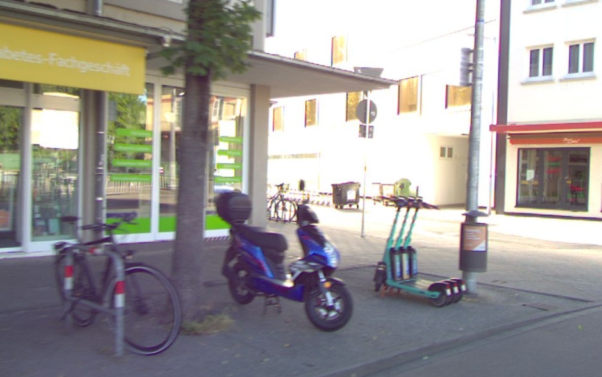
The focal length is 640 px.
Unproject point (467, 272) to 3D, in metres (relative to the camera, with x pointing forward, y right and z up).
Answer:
(8.66, 2.16, -1.05)

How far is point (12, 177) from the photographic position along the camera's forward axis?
933 centimetres

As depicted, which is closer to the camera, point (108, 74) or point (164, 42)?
point (164, 42)

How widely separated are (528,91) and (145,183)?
29.6 meters

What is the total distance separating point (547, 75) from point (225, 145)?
60.5 feet

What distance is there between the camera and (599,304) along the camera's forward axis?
796 cm

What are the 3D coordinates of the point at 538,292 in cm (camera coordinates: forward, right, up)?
(859, 302, -129)

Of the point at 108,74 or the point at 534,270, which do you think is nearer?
the point at 108,74

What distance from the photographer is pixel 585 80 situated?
25423mm

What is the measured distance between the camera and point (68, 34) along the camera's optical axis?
307 inches

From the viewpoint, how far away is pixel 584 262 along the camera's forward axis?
37.6 ft

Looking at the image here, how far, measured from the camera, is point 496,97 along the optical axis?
90.7ft

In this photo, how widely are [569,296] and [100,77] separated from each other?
21.6ft

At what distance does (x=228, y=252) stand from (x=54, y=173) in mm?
4410

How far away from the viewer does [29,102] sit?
908 cm

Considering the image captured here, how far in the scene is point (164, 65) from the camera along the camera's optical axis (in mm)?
5577

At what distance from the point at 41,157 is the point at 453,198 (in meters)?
28.2

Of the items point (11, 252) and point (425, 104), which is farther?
point (425, 104)

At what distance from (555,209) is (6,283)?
76.7ft

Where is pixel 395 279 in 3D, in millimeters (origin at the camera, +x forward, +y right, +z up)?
(8043, 1137, -1080)

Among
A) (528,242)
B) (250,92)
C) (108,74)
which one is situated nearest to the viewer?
(108,74)

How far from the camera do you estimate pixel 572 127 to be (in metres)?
25.7

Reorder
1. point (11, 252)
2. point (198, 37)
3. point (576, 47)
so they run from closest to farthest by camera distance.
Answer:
point (198, 37) < point (11, 252) < point (576, 47)
